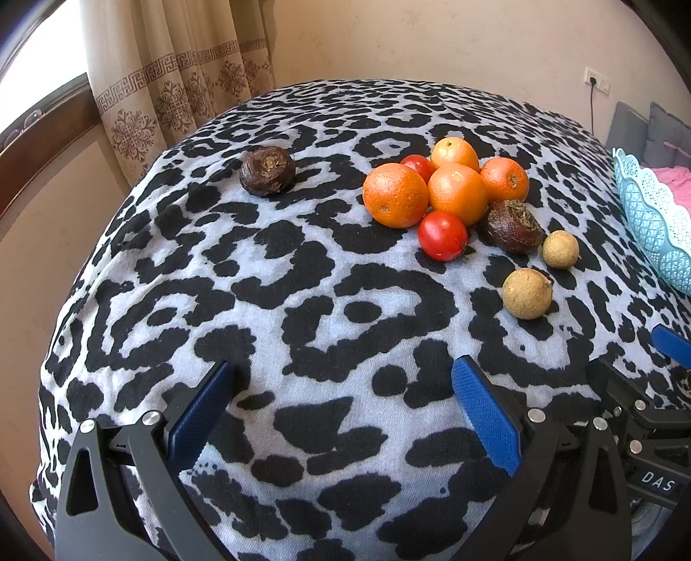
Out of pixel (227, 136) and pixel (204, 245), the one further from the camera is pixel (227, 136).
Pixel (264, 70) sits 85.1 centimetres from the camera.
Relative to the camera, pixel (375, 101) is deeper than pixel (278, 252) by 15.1 centimetres.
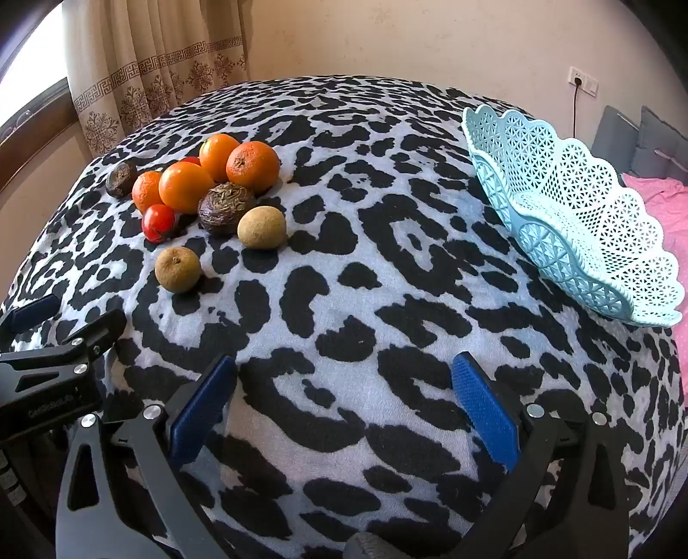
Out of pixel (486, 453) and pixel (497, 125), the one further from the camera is pixel (497, 125).
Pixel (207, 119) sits 28.4 centimetres from the camera.
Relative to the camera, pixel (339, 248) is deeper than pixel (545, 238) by 5.8 centimetres.
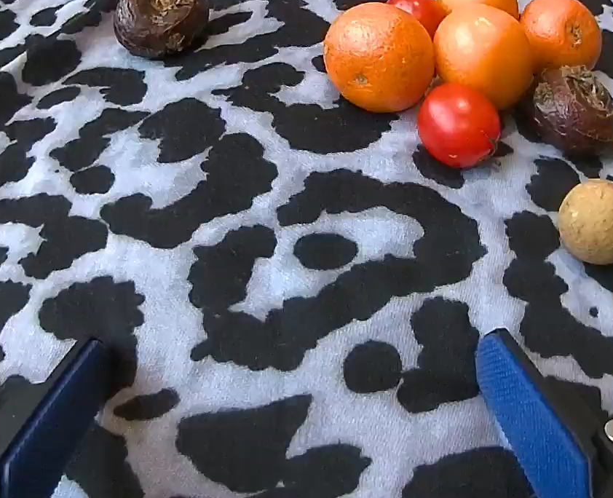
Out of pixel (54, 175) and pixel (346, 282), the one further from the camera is pixel (54, 175).
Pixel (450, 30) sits 13.2 centimetres from the camera.
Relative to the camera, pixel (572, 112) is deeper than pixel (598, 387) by 3.3 centimetres.
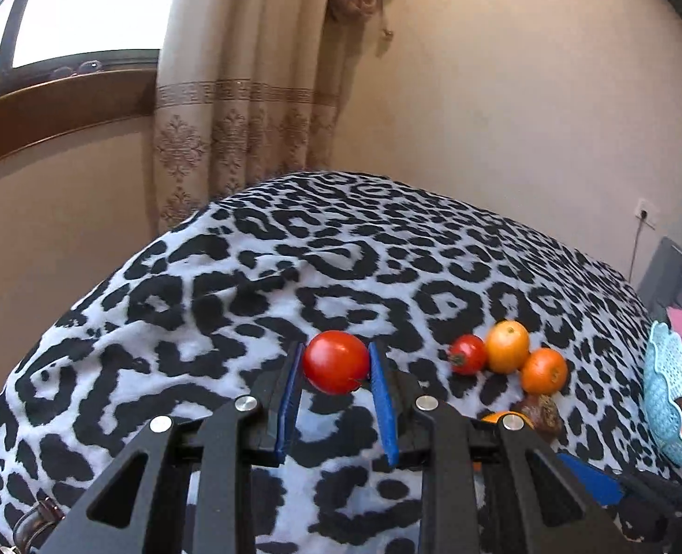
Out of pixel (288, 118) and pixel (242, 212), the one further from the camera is pixel (288, 118).
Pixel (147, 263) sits 20.8 centimetres from the camera.
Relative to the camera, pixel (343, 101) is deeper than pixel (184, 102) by 65.1 centimetres.
